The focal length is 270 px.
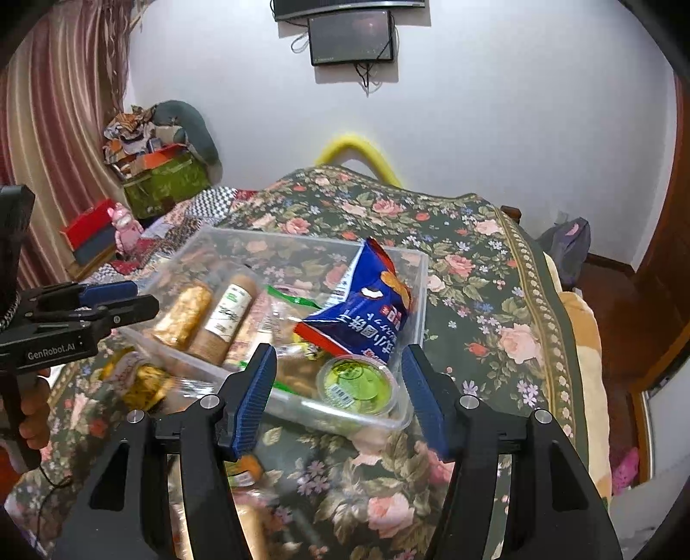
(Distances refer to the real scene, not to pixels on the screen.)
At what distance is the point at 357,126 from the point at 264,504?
142.5 cm

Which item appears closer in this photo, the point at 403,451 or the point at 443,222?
the point at 403,451

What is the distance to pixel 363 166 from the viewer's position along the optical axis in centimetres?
130.8

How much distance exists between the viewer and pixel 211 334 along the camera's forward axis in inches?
8.61

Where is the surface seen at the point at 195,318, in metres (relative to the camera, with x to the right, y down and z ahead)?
(-0.132, 0.030, 0.223)

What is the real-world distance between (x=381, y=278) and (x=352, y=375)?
0.258 ft

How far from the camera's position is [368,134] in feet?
3.911

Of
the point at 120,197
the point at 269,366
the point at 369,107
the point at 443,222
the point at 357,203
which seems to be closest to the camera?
the point at 269,366

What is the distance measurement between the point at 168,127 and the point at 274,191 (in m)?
1.362

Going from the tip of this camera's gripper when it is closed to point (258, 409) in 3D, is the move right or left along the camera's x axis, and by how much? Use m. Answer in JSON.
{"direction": "left", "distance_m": 0.029}

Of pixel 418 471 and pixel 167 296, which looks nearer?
pixel 418 471

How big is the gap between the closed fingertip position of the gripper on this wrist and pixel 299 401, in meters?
0.040

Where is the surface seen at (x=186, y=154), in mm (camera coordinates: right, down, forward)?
(-930, -815, 1308)

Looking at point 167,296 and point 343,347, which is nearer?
point 343,347

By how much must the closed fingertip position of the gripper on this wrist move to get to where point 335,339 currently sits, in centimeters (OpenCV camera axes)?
(-0.3, 0.4, 6.9)

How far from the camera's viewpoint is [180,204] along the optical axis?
1.012m

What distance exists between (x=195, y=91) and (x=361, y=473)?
192.4 cm

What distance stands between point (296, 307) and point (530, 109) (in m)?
1.433

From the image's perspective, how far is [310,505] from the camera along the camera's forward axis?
0.140 metres

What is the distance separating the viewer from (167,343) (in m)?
0.199

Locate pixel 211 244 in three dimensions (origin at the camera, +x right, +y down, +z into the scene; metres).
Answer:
(-0.150, -0.050, 0.292)

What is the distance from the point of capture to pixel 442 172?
3.987 ft

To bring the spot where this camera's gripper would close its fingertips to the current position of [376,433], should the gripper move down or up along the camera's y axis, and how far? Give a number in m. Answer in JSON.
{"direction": "down", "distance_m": 0.079}

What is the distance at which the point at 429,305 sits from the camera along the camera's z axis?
0.285m

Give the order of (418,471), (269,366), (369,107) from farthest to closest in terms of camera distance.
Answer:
(369,107) > (418,471) > (269,366)

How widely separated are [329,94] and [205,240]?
1220 millimetres

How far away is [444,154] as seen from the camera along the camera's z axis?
1148 millimetres
